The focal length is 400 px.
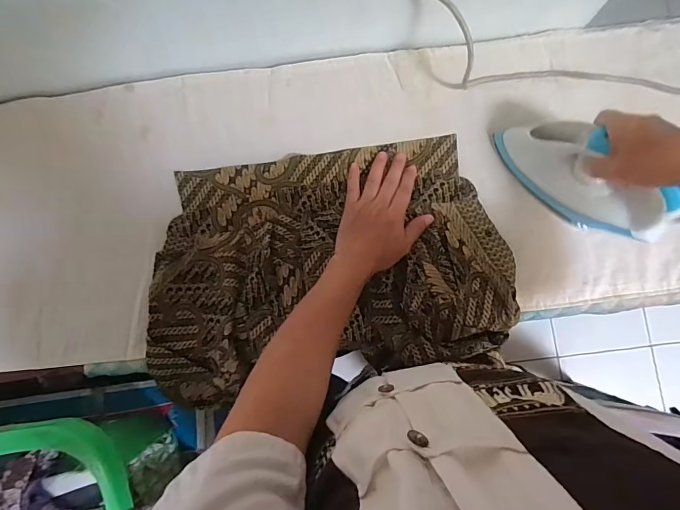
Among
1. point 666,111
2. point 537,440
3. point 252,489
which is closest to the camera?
point 537,440

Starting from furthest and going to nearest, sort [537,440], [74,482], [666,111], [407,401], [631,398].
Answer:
[631,398] > [666,111] > [74,482] > [407,401] > [537,440]

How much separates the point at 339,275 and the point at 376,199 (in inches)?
5.08

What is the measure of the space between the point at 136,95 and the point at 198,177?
0.15m

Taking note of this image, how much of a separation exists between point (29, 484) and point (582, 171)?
0.77 metres

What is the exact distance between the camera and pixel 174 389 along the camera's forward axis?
550mm

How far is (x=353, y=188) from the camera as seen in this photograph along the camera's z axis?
549 millimetres

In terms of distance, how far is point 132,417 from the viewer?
2.250 ft

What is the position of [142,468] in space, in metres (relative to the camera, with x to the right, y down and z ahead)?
(-0.265, 0.287, 0.531)

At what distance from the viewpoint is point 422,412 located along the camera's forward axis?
0.30 meters

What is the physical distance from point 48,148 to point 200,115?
8.56 inches

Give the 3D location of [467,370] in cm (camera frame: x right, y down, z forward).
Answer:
(11.7, 10.6, 36.4)

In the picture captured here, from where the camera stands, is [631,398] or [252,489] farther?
[631,398]

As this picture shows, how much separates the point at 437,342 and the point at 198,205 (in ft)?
1.24

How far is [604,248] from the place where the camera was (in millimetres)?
538

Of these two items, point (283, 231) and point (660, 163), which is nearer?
point (660, 163)

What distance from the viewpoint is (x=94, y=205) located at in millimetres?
563

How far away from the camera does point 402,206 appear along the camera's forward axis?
528mm

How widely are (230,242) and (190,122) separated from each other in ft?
0.60

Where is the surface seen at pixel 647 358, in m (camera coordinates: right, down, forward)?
(0.973, 0.327, 1.251)

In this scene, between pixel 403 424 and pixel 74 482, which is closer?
pixel 403 424

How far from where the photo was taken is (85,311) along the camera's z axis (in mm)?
547

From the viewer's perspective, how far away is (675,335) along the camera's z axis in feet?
3.99
